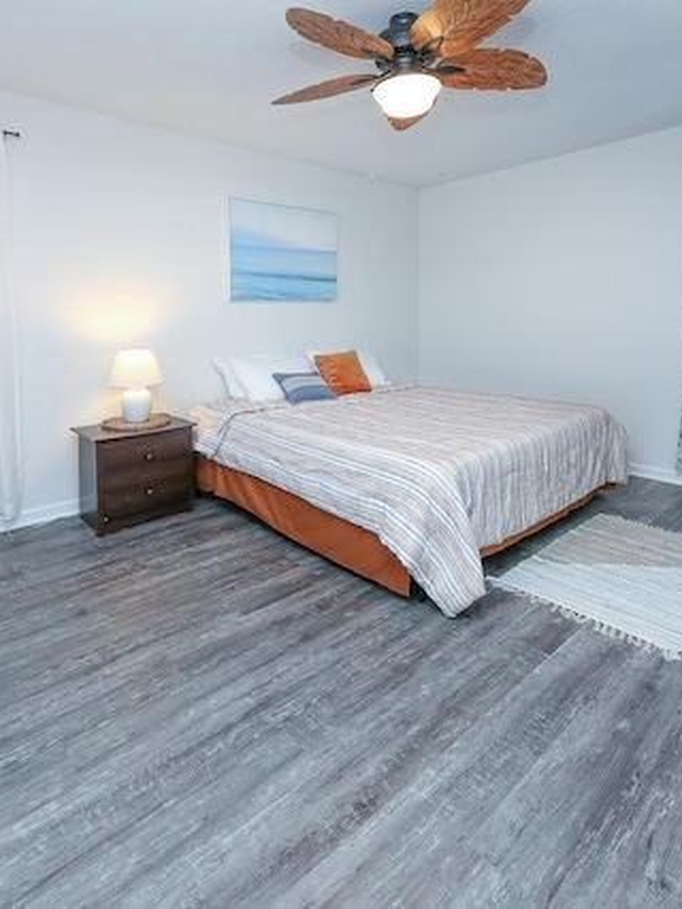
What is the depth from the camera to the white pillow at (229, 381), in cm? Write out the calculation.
Edges: (220, 358), (237, 399)
Actual size parallel to the image plane ≈ 33.2 cm
Size in the image = √((237 − 220)² + (399 − 358)²) = 44 px
Focal length ≈ 610 px
Depth = focal length × actual size ÷ size in the image = 610 × 33.2 ÷ 44 = 460.3 cm
